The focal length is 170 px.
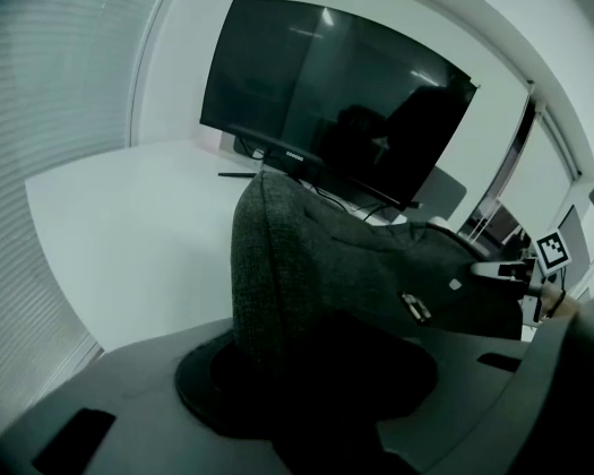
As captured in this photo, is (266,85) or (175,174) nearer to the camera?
(266,85)

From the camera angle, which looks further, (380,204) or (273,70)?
(380,204)

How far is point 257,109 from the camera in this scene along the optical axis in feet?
1.114

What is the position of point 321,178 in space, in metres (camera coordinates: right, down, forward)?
(0.080, -0.192, 0.528)

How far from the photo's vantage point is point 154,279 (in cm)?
16.6

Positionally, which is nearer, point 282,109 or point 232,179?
point 282,109

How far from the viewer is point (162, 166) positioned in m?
0.351

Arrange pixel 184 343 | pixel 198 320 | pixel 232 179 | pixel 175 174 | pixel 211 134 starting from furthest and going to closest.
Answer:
pixel 211 134, pixel 232 179, pixel 175 174, pixel 198 320, pixel 184 343

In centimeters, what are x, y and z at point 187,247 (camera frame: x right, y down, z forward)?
(-15.5, 1.5, 21.9)

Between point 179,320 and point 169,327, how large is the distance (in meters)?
0.012

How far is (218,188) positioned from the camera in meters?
0.362

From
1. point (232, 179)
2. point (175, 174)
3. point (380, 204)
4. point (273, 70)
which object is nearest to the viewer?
point (273, 70)

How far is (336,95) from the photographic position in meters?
0.284

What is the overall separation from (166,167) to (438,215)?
2.699 ft

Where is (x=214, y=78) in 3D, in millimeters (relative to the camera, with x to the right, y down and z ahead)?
(-216, -403, 312)

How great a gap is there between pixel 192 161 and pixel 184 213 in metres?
0.269

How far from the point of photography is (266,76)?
0.952 feet

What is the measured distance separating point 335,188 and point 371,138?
0.759 feet

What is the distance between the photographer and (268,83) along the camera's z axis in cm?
29.8

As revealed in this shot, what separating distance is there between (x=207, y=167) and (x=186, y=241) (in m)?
0.298

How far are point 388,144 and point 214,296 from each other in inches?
16.47

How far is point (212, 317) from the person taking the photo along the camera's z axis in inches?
6.49

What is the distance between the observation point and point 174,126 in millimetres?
482
